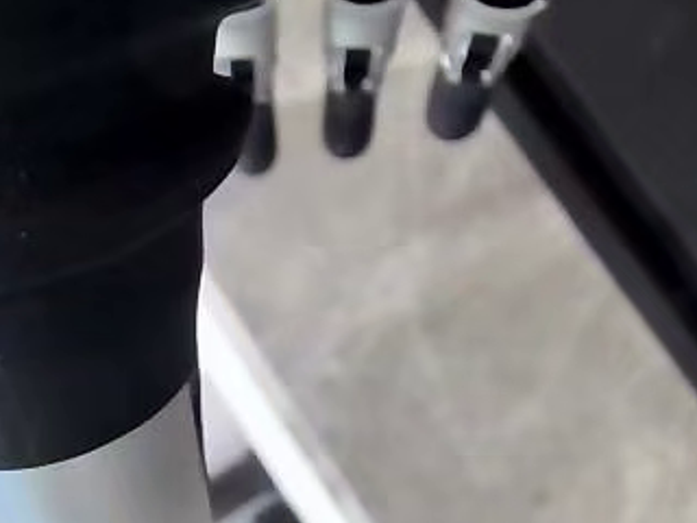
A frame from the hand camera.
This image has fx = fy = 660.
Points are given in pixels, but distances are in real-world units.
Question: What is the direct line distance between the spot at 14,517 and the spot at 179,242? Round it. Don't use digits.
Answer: three centimetres

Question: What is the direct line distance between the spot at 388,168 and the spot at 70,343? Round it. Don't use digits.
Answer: twenty-four centimetres

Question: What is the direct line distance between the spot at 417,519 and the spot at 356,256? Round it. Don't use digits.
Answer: eleven centimetres

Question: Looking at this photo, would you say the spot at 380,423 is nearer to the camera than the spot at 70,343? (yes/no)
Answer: no

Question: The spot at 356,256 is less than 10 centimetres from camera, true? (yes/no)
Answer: no

